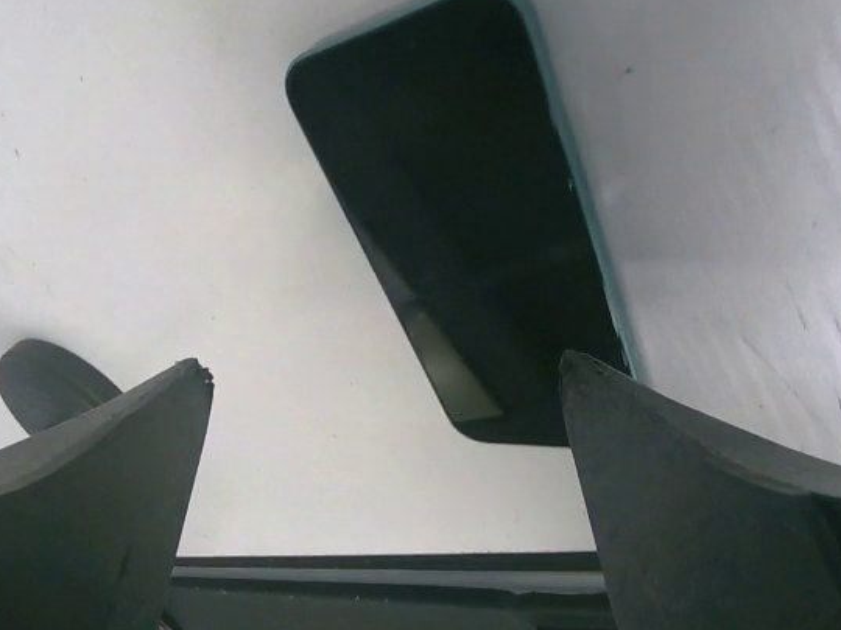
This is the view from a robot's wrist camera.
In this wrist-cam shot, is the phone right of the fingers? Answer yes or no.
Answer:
Yes.
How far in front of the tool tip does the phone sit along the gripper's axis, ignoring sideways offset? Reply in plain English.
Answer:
I'd say 4.3 centimetres.
